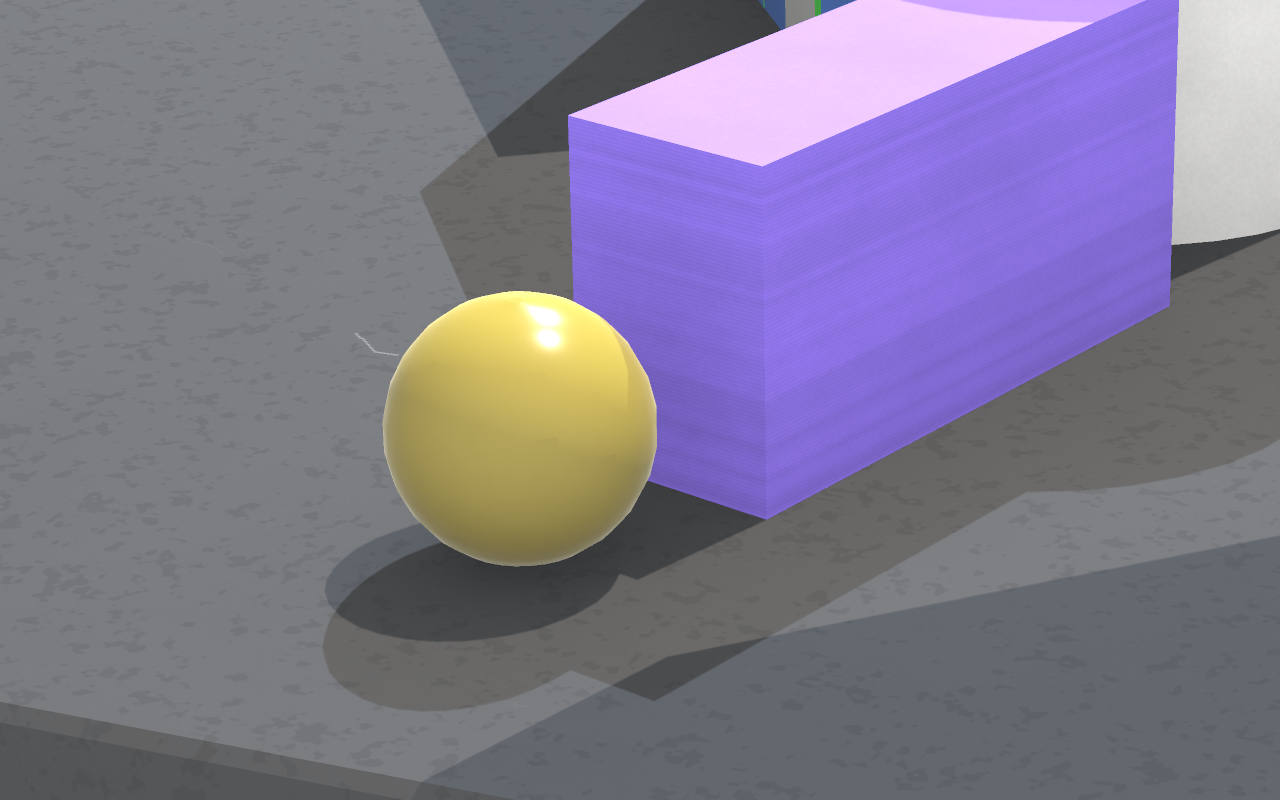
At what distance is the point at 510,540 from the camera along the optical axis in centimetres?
57.7

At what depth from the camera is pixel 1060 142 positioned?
643 millimetres

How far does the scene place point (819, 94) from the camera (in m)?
0.61

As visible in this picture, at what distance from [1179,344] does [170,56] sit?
0.24 meters

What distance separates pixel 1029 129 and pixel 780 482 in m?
0.07

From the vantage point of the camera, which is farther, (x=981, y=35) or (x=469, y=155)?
(x=469, y=155)

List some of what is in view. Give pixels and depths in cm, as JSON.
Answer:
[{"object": "ball", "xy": [520, 428], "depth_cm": 56.9}]

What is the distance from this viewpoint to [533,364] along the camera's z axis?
0.57m

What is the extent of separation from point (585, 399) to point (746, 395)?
0.120ft

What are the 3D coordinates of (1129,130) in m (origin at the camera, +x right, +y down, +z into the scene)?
(0.079, -0.044, 0.658)

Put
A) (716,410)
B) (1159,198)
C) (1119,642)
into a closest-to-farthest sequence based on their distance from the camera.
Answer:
(1119,642) → (716,410) → (1159,198)

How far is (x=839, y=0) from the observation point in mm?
789

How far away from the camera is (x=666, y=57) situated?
2.652 feet

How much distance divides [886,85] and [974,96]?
15 millimetres

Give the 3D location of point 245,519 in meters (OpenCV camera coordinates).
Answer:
(-0.059, 0.018, 0.610)

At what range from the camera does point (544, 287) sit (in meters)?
0.69

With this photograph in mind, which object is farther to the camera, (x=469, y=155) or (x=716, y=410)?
(x=469, y=155)

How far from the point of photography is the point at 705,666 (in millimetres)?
562
